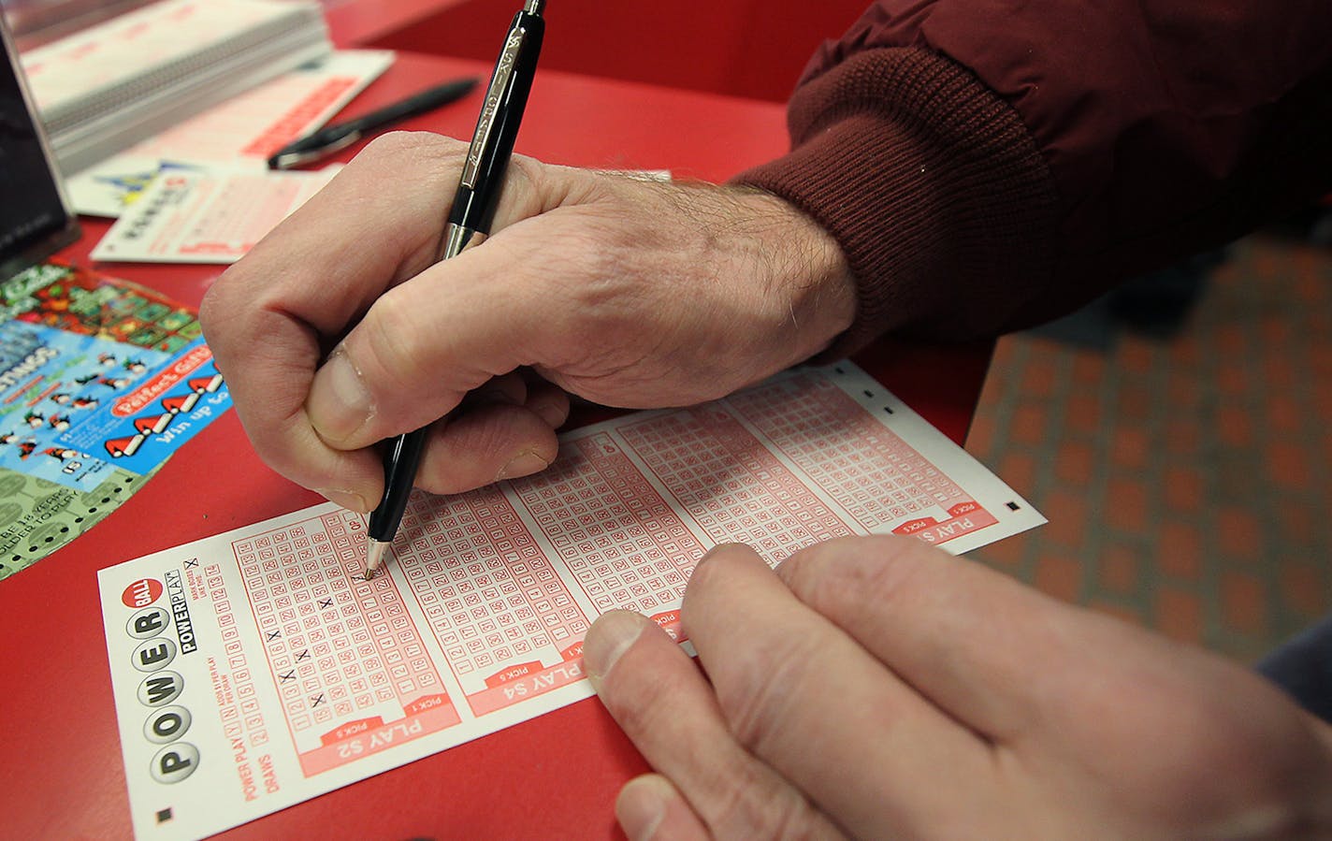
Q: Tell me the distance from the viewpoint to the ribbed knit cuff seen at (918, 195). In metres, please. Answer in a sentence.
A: The picture puts the ribbed knit cuff seen at (918, 195) at a depth of 0.244m.
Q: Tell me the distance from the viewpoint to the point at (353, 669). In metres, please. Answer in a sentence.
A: The picture puts the point at (353, 669) at a depth of 0.185m.
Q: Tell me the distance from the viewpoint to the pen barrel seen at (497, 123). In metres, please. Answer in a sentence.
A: The picture puts the pen barrel seen at (497, 123) at a depth of 0.208m.
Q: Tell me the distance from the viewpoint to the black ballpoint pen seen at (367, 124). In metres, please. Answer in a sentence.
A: The picture puts the black ballpoint pen seen at (367, 124) at a depth of 0.376m.
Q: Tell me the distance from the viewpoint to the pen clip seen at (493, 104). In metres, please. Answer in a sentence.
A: The picture puts the pen clip seen at (493, 104) at a depth of 0.209m.
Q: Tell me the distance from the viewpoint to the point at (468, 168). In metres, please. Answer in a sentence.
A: The picture puts the point at (468, 168) at a depth of 0.204m.
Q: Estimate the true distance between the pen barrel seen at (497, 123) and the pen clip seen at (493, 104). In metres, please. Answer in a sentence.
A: The pen barrel seen at (497, 123) and the pen clip seen at (493, 104) sit about 0.004m from each other.
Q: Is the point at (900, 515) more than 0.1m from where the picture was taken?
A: Yes
